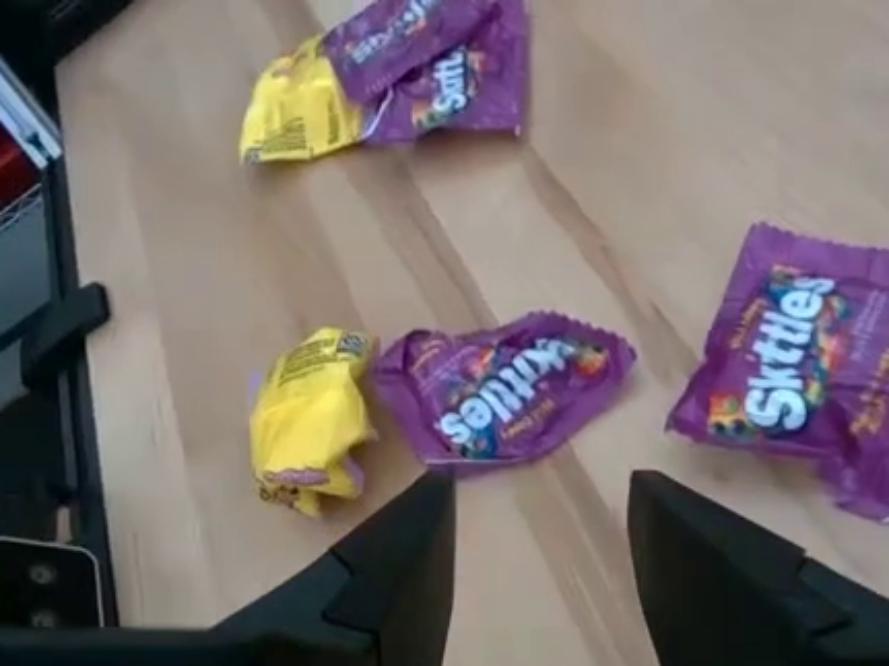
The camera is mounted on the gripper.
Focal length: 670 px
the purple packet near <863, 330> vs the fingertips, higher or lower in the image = higher
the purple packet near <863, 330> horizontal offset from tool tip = right by 94 millimetres
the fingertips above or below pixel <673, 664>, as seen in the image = above
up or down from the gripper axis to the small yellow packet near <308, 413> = down
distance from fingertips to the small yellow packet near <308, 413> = 130 millimetres
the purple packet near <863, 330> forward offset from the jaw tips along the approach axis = 79 millimetres
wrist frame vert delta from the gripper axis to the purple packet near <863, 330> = up by 3 millimetres
